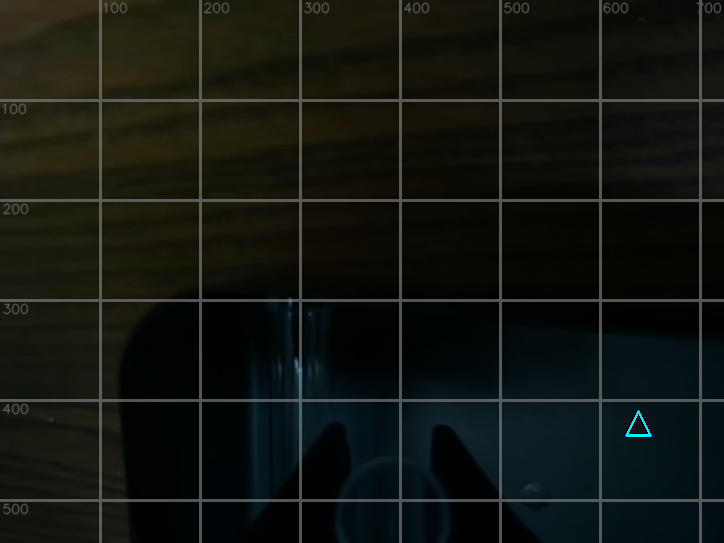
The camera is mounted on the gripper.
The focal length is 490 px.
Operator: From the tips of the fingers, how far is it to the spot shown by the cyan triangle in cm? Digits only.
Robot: 7.4
